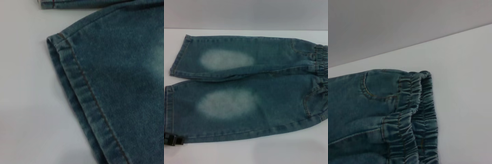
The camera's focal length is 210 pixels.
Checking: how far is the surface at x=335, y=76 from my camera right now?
around 444 mm

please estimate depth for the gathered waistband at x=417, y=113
around 313 mm

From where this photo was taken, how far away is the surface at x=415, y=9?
around 359 mm

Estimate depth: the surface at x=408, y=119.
around 282 mm

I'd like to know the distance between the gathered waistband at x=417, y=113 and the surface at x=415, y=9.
around 178 mm

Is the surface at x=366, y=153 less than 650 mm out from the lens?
yep

